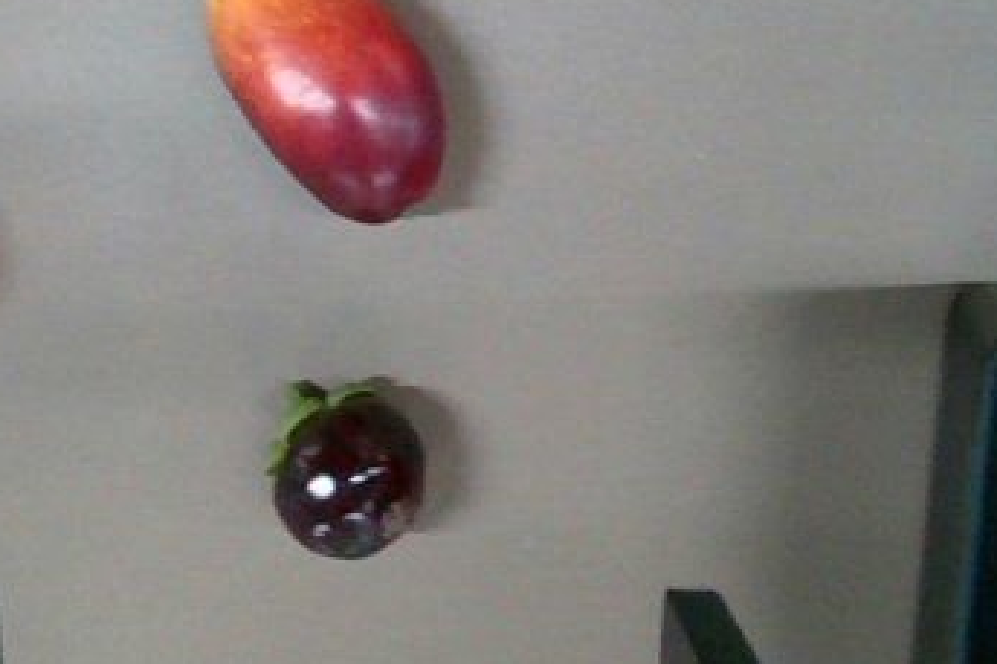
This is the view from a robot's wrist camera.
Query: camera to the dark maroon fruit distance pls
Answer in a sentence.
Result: The dark maroon fruit has a depth from the camera of 16.2in.
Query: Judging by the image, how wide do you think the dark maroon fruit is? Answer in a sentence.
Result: Width-wise, the dark maroon fruit comes in at 2.3in.
